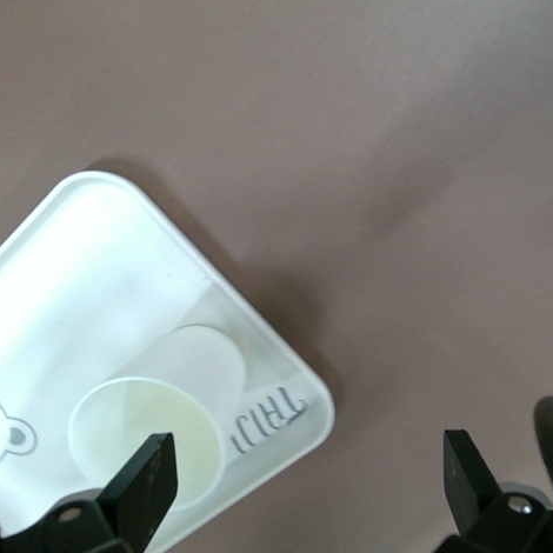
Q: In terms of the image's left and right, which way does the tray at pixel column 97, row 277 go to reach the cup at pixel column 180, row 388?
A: right
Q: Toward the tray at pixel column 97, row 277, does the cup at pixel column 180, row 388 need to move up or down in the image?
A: up
